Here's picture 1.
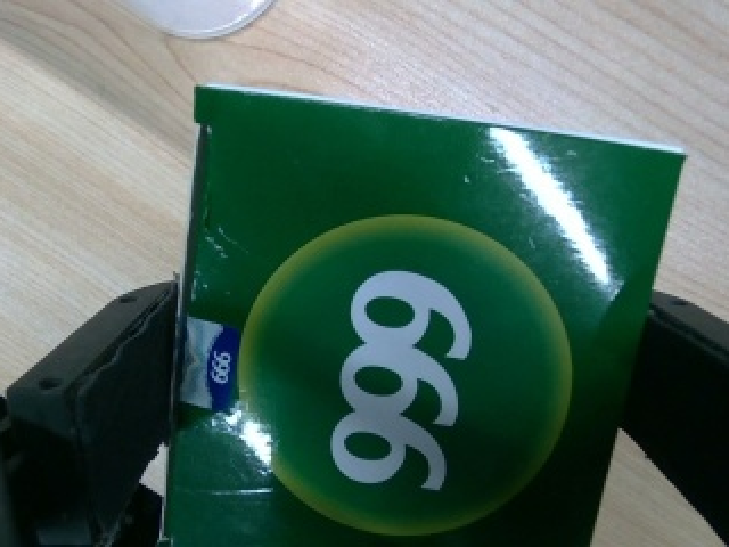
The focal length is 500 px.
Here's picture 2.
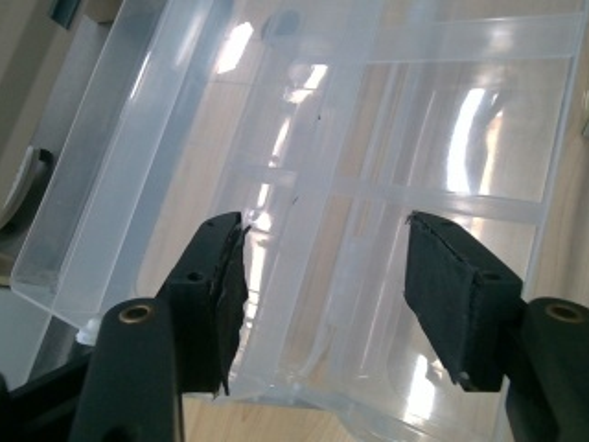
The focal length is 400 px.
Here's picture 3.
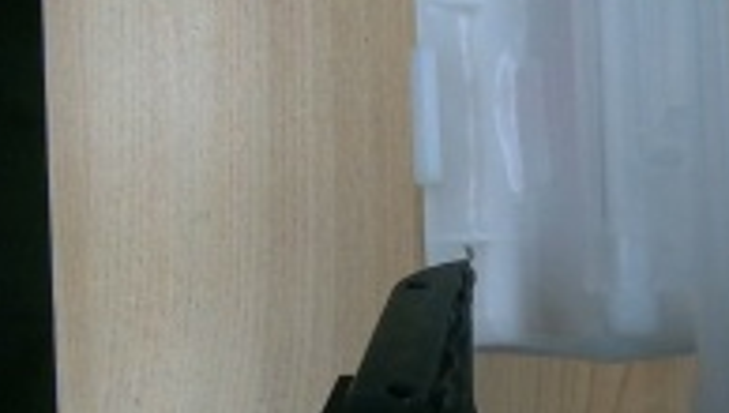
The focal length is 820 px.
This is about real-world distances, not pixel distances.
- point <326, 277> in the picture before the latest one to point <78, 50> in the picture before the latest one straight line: 1891 mm
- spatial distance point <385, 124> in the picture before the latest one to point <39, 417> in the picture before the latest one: 333 mm
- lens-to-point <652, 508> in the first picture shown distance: 161 mm
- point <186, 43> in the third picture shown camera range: 191 mm
